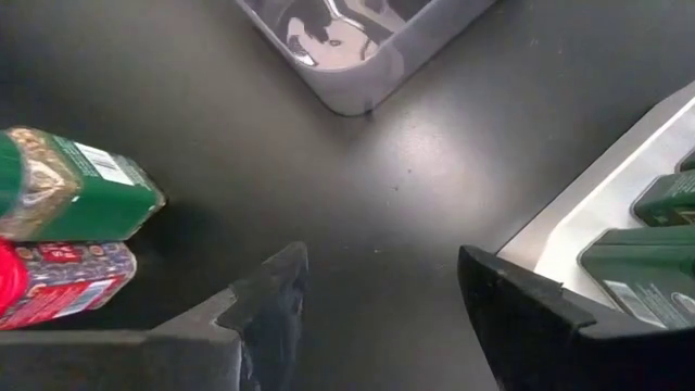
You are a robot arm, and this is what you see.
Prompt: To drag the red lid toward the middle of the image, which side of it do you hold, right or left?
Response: right

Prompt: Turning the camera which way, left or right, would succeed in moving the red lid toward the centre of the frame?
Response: left

